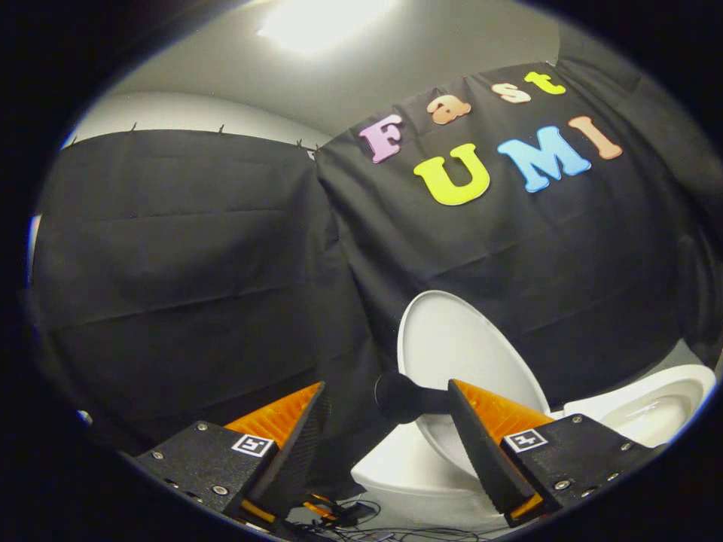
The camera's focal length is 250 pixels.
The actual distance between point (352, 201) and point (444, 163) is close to 46.5 cm.
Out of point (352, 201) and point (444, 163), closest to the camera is point (444, 163).
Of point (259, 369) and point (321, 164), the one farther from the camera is point (321, 164).
